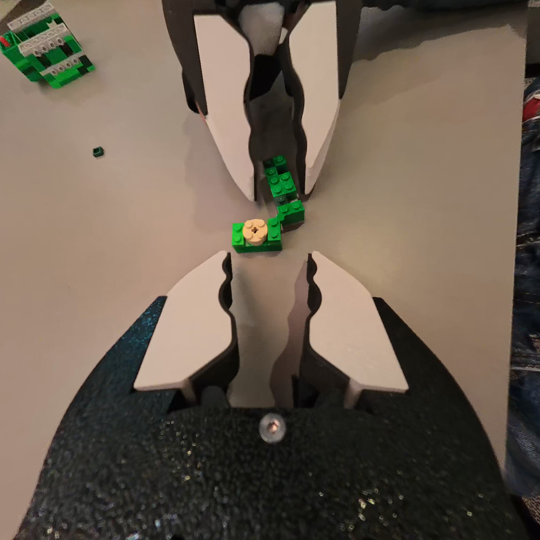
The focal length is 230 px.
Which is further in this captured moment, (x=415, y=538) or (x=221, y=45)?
(x=221, y=45)

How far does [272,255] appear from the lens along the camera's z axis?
6.14 inches

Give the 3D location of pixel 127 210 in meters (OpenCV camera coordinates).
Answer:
(-0.115, -0.048, 0.182)

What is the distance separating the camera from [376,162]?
0.169 m

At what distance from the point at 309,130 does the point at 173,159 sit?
12.2 cm

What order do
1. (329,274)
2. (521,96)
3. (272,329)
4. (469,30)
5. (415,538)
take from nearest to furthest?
(415,538), (329,274), (272,329), (521,96), (469,30)

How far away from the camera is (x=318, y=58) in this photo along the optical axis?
12.2 cm

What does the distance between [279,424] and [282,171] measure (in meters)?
0.155

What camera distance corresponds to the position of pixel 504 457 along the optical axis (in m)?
0.107

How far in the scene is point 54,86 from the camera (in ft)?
0.793

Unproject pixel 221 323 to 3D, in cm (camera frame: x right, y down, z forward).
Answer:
(-1.7, 1.9, 8.0)

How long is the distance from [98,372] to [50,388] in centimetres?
13.0

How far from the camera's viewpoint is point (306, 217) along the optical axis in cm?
16.2

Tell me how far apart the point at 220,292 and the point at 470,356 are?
0.452 feet

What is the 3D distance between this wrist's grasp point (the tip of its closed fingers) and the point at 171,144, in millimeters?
145

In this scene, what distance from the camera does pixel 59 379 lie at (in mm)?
145

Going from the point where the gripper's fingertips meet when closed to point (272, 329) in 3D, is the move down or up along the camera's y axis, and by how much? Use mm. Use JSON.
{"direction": "down", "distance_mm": 46}

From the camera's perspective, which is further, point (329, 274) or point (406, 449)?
point (329, 274)

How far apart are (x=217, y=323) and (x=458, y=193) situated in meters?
0.178

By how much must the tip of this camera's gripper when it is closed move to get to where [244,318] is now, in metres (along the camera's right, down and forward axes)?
(-0.016, 0.040, 0.001)

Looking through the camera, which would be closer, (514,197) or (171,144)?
(514,197)

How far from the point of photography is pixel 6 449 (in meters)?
0.135

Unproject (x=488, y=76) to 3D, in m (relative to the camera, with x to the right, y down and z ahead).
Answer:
(0.175, -0.155, 0.182)

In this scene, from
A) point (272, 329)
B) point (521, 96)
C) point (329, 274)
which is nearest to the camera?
point (329, 274)

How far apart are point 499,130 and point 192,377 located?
25.1 cm

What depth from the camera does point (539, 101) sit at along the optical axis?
166mm

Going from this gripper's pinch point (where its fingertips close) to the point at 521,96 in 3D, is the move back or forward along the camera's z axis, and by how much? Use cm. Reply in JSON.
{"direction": "forward", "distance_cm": 2.8}
